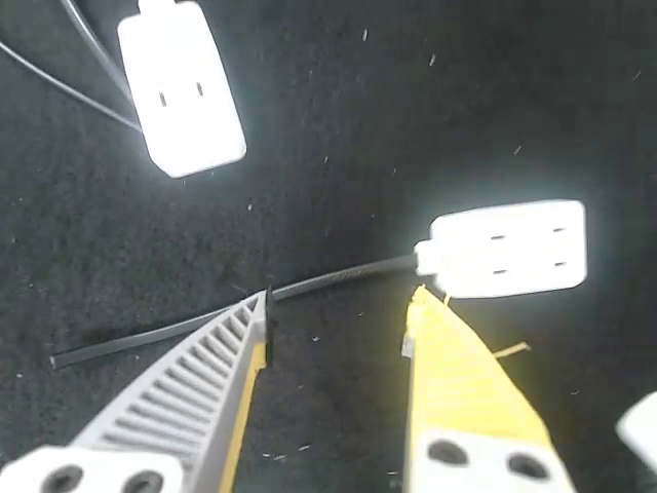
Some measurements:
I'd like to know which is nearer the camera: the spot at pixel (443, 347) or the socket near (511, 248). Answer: the spot at pixel (443, 347)
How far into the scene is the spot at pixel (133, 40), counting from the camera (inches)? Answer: 5.9 in
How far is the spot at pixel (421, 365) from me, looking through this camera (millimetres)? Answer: 100 mm
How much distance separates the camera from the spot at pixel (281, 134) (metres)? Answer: 0.173 m
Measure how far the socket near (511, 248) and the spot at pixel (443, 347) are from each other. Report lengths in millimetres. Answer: 77 mm
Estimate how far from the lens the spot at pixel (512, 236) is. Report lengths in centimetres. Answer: 16.2 cm
